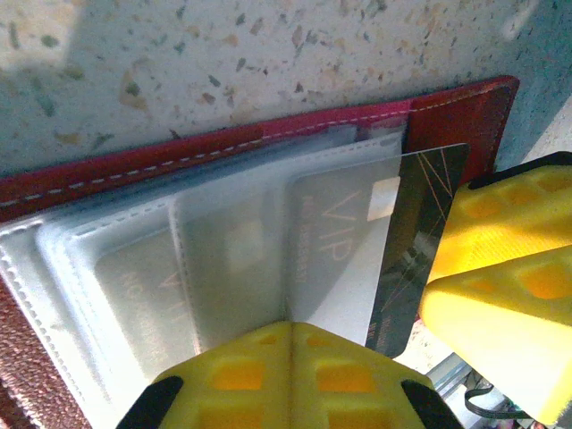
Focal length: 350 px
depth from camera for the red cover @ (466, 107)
104 millimeters

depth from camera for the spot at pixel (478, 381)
337 millimeters

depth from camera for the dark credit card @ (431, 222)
104 millimeters

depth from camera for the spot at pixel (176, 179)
62 millimeters

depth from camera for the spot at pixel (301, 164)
70 millimeters

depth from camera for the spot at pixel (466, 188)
125 millimeters

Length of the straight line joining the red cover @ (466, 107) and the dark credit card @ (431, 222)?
37 millimeters

